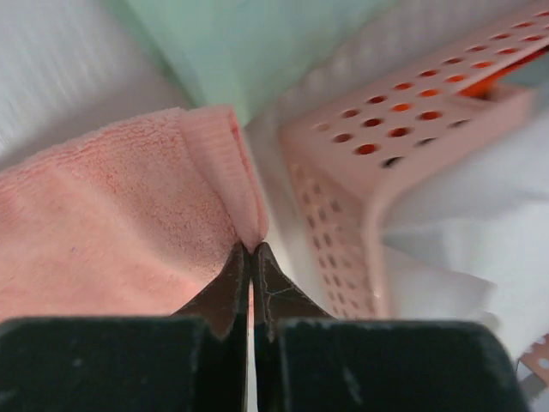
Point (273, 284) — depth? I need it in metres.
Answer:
approximately 0.098 metres
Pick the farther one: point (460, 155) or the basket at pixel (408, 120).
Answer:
the basket at pixel (408, 120)
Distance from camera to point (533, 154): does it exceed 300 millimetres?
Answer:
no
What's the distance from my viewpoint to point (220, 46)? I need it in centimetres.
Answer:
approximately 14.3 centimetres
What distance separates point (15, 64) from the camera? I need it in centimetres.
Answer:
approximately 12.4 centimetres
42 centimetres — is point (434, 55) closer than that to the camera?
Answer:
yes
